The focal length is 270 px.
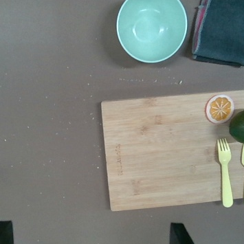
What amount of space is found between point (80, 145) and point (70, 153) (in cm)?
2.7

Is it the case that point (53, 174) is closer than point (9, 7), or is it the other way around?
point (9, 7)

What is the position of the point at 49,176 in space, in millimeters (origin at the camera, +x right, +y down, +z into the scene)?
(-153, 115, 552)

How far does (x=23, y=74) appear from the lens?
1.651 ft

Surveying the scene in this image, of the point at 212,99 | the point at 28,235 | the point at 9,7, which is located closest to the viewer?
the point at 9,7

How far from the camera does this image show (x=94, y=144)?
544 millimetres

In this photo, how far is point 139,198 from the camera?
0.563 metres

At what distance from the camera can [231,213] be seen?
604 mm

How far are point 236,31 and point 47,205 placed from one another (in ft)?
1.689

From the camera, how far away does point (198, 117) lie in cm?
53.6

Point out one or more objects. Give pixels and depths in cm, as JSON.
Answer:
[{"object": "wooden cutting board", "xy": [165, 152], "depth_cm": 54.6}]

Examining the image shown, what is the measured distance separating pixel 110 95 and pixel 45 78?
13.0 cm

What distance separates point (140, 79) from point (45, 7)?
0.717 feet

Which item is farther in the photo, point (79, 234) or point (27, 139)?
point (79, 234)

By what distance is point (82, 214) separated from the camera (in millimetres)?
577

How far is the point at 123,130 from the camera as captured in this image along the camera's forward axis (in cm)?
52.9

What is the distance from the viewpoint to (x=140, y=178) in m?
0.554

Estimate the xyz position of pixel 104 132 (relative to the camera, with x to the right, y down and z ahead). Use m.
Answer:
(-0.035, 0.022, 0.527)
